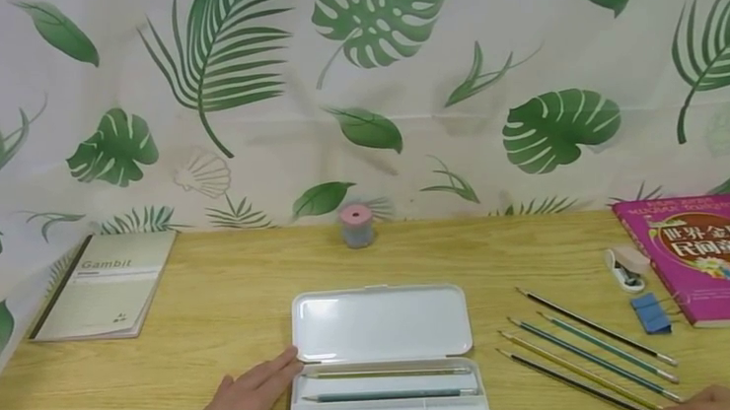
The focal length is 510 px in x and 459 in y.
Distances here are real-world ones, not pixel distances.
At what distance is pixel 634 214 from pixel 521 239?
6.60 inches

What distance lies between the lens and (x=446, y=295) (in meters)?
0.603

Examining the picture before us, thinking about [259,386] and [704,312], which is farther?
[704,312]

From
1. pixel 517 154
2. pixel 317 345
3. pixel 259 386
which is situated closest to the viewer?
pixel 259 386

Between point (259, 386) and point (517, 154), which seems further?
point (517, 154)

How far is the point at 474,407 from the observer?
0.532 m

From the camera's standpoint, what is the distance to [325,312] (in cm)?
59.3

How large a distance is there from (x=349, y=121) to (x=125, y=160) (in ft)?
1.027

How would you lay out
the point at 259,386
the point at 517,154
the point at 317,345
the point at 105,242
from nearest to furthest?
the point at 259,386 → the point at 317,345 → the point at 517,154 → the point at 105,242

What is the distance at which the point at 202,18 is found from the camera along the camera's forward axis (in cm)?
52.9

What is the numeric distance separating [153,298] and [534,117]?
0.560 meters

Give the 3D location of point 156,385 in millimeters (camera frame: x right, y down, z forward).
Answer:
(-240, 230, 576)

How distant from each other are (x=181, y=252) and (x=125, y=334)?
16.0 cm

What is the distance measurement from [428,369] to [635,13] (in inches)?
18.63

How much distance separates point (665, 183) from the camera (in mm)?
750

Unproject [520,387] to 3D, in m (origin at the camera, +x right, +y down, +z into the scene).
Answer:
(0.163, 0.214, 0.560)

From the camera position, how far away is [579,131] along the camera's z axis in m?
0.665

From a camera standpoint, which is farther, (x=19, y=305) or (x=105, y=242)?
(x=105, y=242)

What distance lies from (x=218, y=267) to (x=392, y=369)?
0.300m

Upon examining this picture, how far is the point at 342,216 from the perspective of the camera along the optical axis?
726 mm

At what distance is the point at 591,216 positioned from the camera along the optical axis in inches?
30.16

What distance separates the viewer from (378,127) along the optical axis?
64.4 cm

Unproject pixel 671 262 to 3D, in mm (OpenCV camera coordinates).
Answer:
(380, 79, 666)
